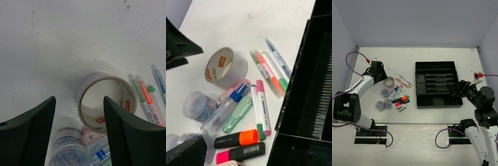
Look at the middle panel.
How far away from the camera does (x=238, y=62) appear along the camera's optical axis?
615 millimetres

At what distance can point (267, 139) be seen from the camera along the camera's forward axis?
1.668 feet

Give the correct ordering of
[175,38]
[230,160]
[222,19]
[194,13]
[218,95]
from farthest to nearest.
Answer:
[194,13]
[222,19]
[218,95]
[175,38]
[230,160]

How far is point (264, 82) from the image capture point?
576 millimetres

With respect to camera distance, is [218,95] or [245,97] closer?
[245,97]

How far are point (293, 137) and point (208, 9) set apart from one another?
552 millimetres

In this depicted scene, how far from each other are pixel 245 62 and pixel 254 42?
0.179 ft

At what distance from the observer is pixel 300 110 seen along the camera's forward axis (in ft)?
1.549

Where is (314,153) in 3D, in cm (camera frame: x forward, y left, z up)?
(43.1, -10.1, -10.8)

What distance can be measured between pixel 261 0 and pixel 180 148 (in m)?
0.623

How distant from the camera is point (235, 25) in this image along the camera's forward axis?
729mm

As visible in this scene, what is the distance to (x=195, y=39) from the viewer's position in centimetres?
83.1

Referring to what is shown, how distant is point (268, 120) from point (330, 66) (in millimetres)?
148

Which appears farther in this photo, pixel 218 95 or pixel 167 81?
pixel 167 81

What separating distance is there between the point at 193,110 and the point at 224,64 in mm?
114

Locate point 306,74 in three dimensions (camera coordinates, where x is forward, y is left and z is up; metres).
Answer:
(0.482, -0.097, 0.014)

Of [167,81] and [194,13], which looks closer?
[167,81]

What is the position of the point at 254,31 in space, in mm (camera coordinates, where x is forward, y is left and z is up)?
(667, -15, 116)

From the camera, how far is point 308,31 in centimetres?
48.6

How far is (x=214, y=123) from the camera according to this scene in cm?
59.3

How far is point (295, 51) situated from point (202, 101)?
8.41 inches

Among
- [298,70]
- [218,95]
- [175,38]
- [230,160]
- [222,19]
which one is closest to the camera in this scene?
[298,70]

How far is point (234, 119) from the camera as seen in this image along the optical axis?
0.572 metres
